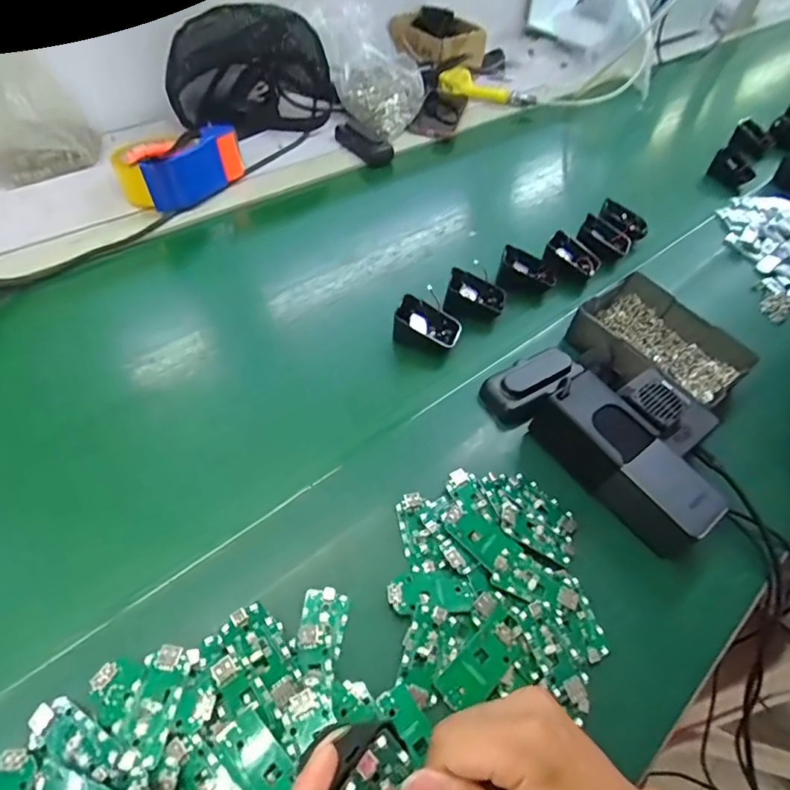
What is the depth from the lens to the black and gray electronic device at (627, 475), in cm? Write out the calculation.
Edges: (554, 394), (703, 538)
Actual span across the view ≈ 17.5 cm
Span in the image = √((703 - 554)² + (538 - 394)²) = 207 px
Focal length ≈ 520 px
Distance = focal length × actual span / span in the image = 520 × 17.5 / 207 = 44.0 cm
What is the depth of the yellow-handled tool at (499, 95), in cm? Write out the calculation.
Edges: (438, 76), (537, 101)
Actual span across the view ≈ 18.8 cm
Span in the image = √((537 - 438)² + (101 - 76)²) = 102 px
Distance = focal length × actual span / span in the image = 520 × 18.8 / 102 = 95.8 cm
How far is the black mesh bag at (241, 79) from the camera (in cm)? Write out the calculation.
Edges: (164, 86), (334, 87)
Actual span across the view ≈ 26.0 cm
Span in the image = √((334 - 164)² + (87 - 86)²) = 170 px
Distance = focal length × actual span / span in the image = 520 × 26.0 / 170 = 79.5 cm
